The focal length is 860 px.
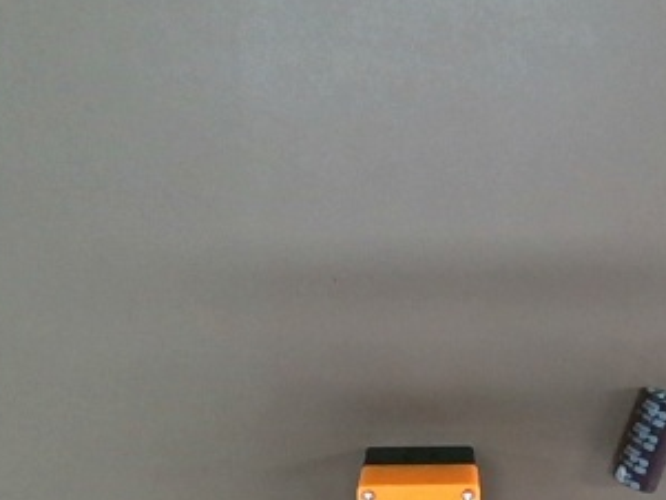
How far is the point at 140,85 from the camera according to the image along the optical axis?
1.756ft

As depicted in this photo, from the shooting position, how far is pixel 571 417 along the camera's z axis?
534 mm

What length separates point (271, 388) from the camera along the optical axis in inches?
21.81

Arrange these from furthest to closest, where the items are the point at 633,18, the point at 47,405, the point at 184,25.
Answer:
the point at 47,405 → the point at 184,25 → the point at 633,18

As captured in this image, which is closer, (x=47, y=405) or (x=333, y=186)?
(x=333, y=186)

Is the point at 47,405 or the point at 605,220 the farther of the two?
the point at 47,405

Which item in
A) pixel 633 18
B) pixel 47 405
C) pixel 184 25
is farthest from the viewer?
pixel 47 405

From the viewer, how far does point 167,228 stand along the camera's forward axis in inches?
21.50

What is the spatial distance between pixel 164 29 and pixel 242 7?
4.7 cm

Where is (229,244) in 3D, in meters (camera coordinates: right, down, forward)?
(-0.062, -0.002, 0.543)

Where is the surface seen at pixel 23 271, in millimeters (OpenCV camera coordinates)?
(-187, 14, 560)

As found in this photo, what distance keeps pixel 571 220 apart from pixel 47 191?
0.32 metres

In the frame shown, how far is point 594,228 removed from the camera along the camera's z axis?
515mm

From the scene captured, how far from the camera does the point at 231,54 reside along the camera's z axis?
526 millimetres

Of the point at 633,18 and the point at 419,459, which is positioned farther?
the point at 419,459

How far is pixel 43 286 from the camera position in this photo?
1.839ft

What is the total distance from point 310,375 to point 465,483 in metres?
0.12

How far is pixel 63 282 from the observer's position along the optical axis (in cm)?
55.9

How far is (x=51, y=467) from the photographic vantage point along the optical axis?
579mm

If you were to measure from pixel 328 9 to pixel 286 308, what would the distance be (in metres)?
0.18

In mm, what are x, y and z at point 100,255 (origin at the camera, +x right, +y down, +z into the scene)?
(-140, 5, 553)

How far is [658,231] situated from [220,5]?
0.29 m

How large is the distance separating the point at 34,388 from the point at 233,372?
127 millimetres
